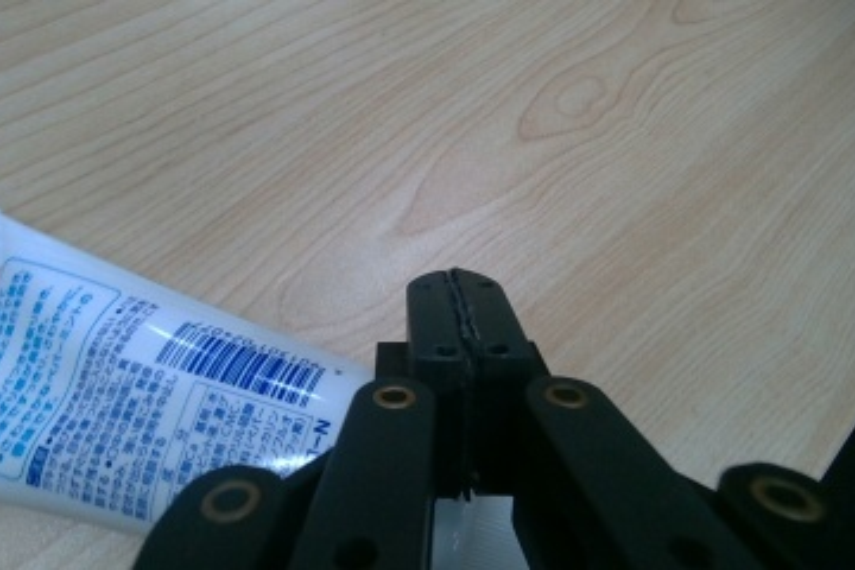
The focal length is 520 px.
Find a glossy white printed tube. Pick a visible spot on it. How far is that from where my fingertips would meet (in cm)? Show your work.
Where the fingertips would meet: pixel (440, 294), depth ≈ 11.2 cm
Glossy white printed tube: pixel (84, 385), depth ≈ 11.2 cm
Forward = object depth − fingertip depth = 11.2 − 11.2 = 0.0 cm
Right of the fingertips ≈ -7.7 cm
Down from the fingertips ≈ 2.0 cm
Distance = √(forward² + right² + down²) = √(0.0² + (-7.7)² + 2.0²) = 8.0 cm
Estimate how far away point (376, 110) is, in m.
0.165
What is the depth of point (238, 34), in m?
0.167
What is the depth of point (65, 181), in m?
0.139
